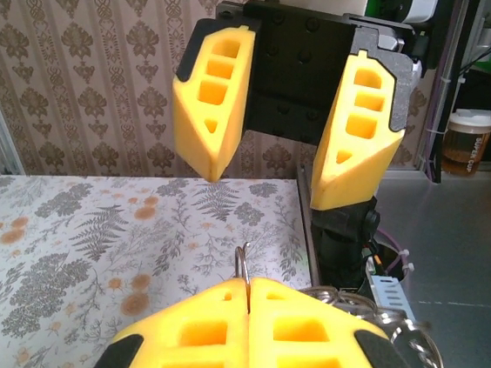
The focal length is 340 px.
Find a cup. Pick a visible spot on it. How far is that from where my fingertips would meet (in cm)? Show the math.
Where the fingertips would meet: at (248, 295), depth ≈ 9.4 cm
Cup: at (469, 126), depth ≈ 70.0 cm
Forward = object depth - fingertip depth = 70.0 - 9.4 = 60.6 cm
Right of the fingertips ≈ 47.4 cm
Down from the fingertips ≈ -12.7 cm
Total distance = sqrt(forward^2 + right^2 + down^2) = sqrt(60.6^2 + 47.4^2 + (-12.7)^2) = 78.0 cm
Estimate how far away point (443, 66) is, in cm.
66.9
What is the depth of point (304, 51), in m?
0.161
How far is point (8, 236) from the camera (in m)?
0.619
